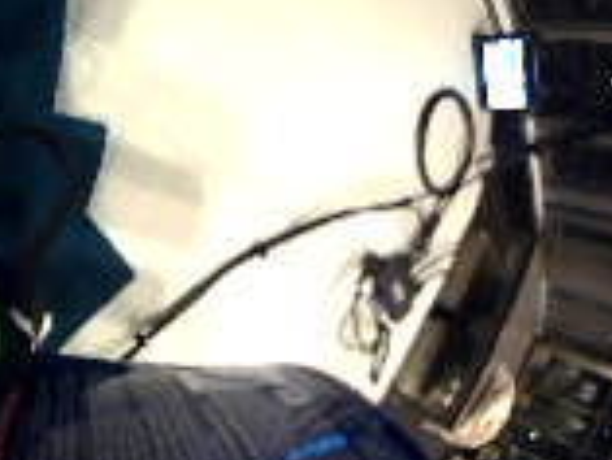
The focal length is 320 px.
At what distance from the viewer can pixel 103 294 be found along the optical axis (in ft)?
0.596

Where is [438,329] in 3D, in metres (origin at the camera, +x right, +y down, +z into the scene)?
(0.581, 0.451, 1.301)

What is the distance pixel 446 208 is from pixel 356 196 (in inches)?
7.25

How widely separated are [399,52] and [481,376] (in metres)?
0.810

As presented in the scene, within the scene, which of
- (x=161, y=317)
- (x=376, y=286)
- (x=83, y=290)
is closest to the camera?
(x=83, y=290)

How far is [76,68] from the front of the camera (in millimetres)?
155

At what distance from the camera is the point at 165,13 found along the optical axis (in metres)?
0.177

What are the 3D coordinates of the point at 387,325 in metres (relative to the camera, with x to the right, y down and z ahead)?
(0.111, 0.133, 0.419)

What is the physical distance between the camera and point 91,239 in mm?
181

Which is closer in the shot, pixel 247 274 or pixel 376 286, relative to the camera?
pixel 247 274

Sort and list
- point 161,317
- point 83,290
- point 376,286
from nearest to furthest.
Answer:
point 83,290 → point 161,317 → point 376,286

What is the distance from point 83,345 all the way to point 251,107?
0.750 ft

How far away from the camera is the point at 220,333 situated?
0.267 metres

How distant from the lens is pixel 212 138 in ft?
0.744

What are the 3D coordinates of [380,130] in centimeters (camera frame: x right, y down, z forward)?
(7.9, -10.7, 32.7)

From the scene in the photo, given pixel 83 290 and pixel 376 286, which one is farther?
pixel 376 286

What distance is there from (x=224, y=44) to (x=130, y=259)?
0.173 meters

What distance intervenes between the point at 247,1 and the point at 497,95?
1.356 feet

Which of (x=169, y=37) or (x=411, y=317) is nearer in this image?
(x=169, y=37)

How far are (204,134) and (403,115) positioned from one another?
0.234 m

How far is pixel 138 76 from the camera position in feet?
0.597

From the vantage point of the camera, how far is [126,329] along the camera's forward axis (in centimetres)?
21.7

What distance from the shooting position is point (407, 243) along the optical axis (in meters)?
0.402
